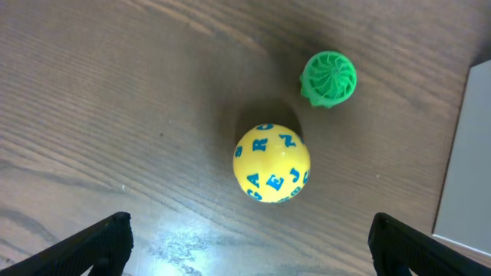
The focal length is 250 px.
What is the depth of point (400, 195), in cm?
25.3
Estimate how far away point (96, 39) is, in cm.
25.3
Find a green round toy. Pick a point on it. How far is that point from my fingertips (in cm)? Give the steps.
Where the fingertips would meet: at (245, 226), depth ≈ 9.5 cm
Green round toy: at (327, 77), depth ≈ 23.3 cm
Ahead = object depth - fingertip depth = 23.3 - 9.5 = 13.8 cm
Right of the fingertips ≈ 7.6 cm
Down from the fingertips ≈ -9.1 cm
Distance = sqrt(ahead^2 + right^2 + down^2) = sqrt(13.8^2 + 7.6^2 + (-9.1)^2) = 18.2 cm
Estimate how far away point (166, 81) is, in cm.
25.2
